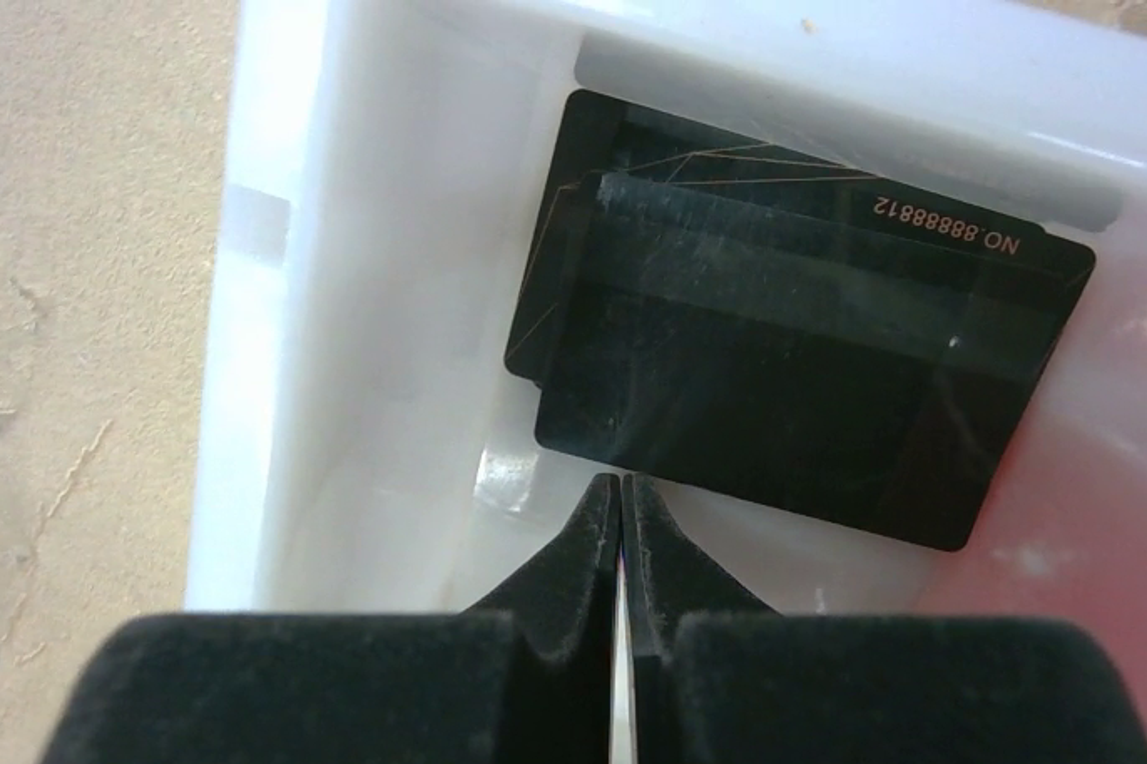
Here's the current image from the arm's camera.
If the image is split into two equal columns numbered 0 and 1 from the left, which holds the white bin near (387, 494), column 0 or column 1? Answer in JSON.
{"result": "column 0"}

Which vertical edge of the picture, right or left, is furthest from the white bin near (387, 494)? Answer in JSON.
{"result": "right"}

